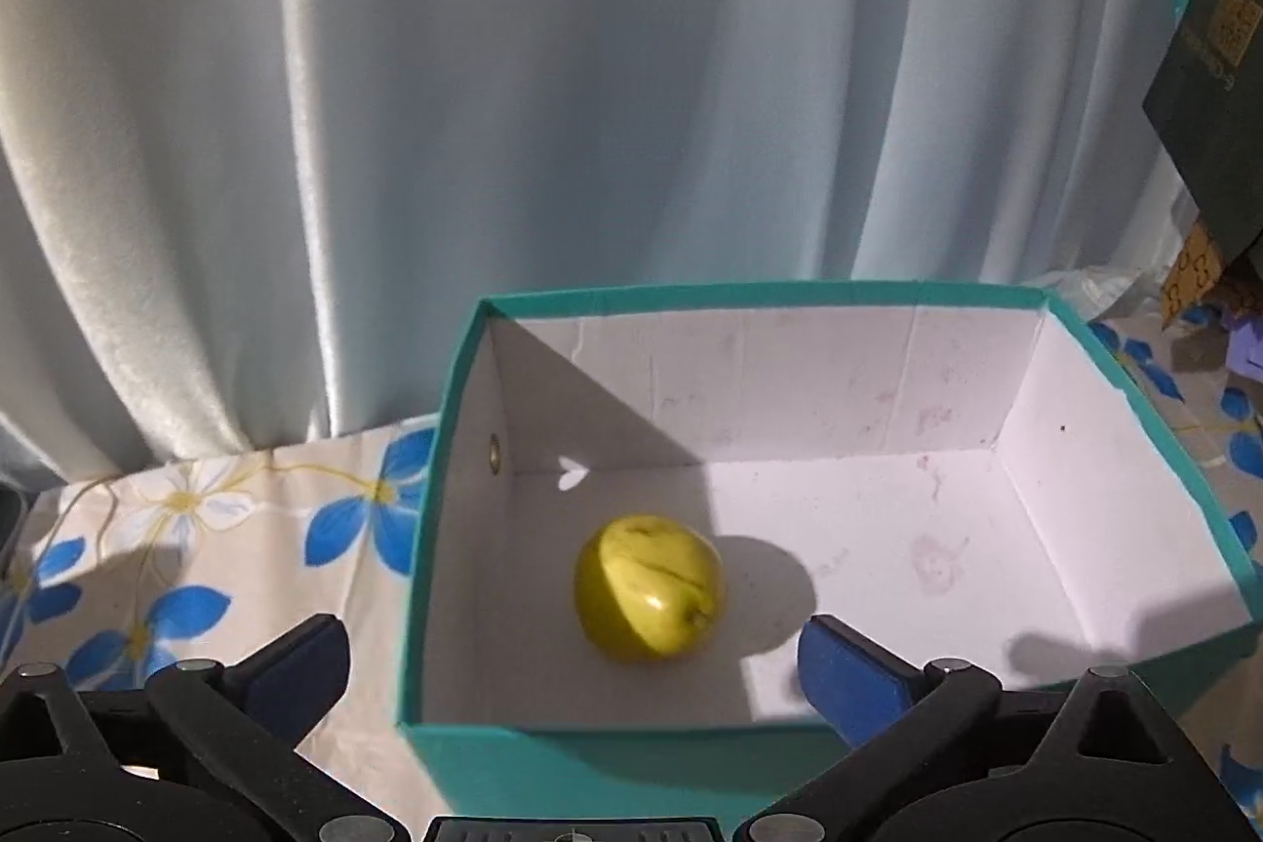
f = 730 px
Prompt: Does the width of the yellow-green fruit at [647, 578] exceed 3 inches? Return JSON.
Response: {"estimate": false}

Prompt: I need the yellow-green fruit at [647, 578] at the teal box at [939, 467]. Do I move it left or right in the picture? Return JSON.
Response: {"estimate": "right"}

